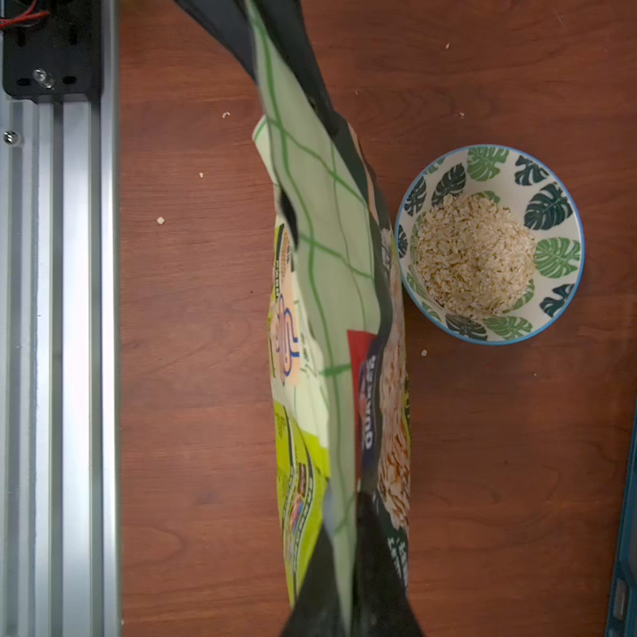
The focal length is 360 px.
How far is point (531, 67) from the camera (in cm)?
30.0
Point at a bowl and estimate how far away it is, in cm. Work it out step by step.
Position in the image: (550, 209)
Opposite edges: (471, 146), (509, 343)
Size in the image = sqrt((509 - 471)^2 + (343 - 146)^2) = 201 px
Actual size: about 12.7 cm
Depth = focal length * actual size / size in the image = 360 * 12.7 / 201 = 22.7 cm
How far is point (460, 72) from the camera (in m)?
0.298
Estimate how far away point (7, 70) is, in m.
0.279
